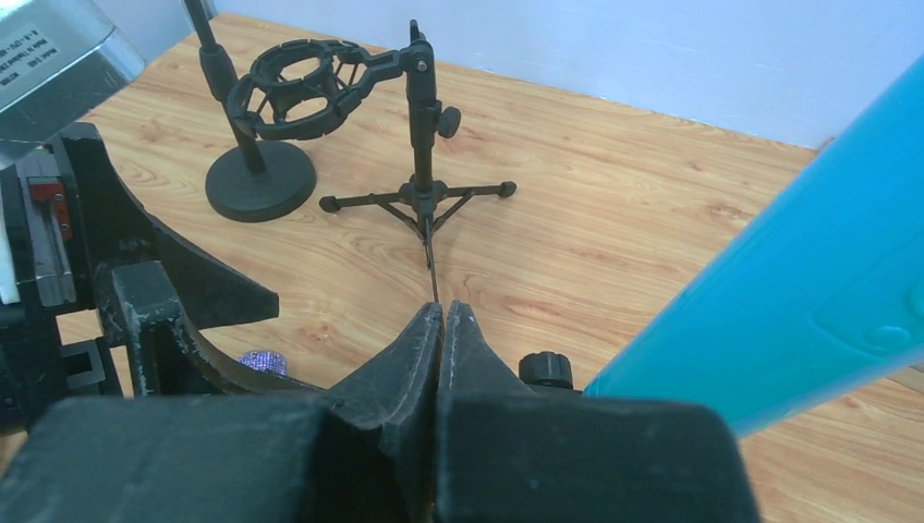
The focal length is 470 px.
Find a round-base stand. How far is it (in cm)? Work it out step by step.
Pixel: (252, 198)
Edges: (207, 194), (314, 169)
Size in pixels = √((314 - 207)² + (194 - 169)²) = 110 px
True size ≈ 10.3 cm
Depth = focal length × true size / size in pixels = 470 × 10.3 / 110 = 44.0 cm
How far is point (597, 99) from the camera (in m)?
0.591
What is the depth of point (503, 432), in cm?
3.2
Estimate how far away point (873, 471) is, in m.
0.343
